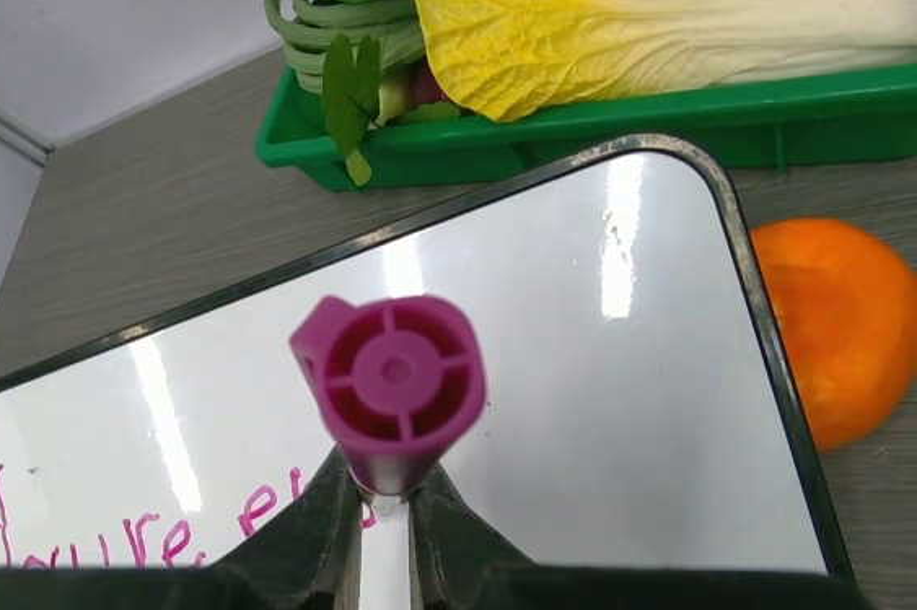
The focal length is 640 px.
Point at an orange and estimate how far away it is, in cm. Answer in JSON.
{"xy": [842, 290], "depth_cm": 21.3}
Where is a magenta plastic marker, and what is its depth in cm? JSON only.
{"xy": [390, 365], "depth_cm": 6.1}
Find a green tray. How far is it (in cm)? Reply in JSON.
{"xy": [854, 116], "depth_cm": 24.4}
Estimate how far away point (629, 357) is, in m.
0.178
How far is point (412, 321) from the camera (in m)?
0.061
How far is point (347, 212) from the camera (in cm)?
44.0
